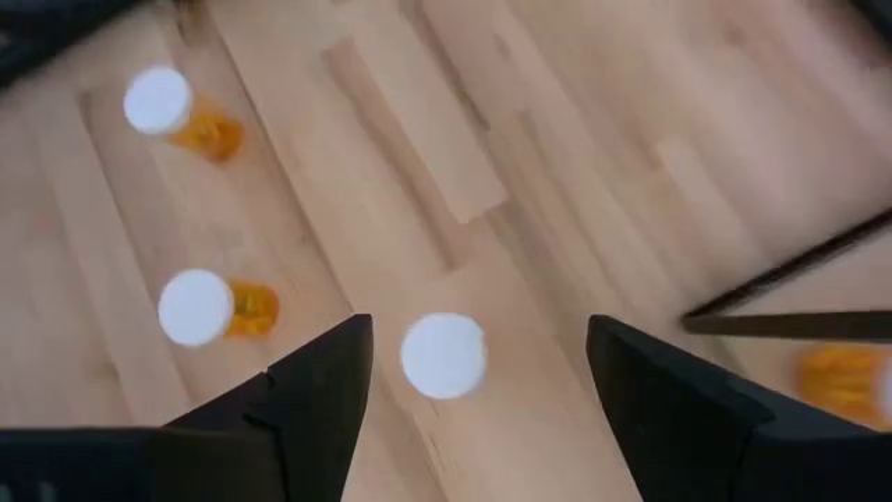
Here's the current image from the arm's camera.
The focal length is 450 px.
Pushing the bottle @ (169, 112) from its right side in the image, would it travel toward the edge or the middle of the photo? The edge
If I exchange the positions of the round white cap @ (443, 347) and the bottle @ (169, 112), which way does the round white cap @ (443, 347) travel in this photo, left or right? Left
